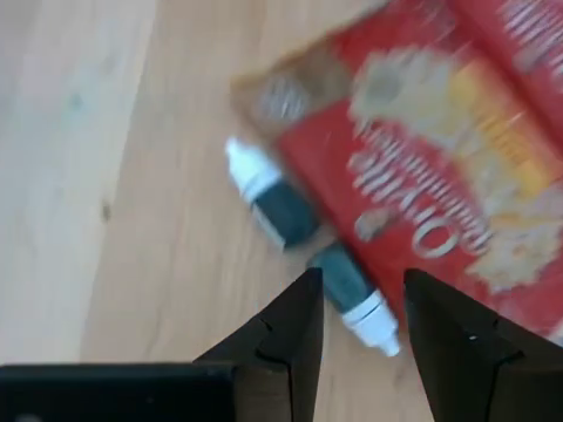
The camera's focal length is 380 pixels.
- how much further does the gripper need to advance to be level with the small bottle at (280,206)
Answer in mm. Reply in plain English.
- Projected onto the approach axis, the distance from the fingertips to the small bottle at (280,206) comes to 42mm.
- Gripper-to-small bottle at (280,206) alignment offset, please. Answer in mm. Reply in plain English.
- The end effector points straight at the small bottle at (280,206) after shifting 28mm left and 8mm up.
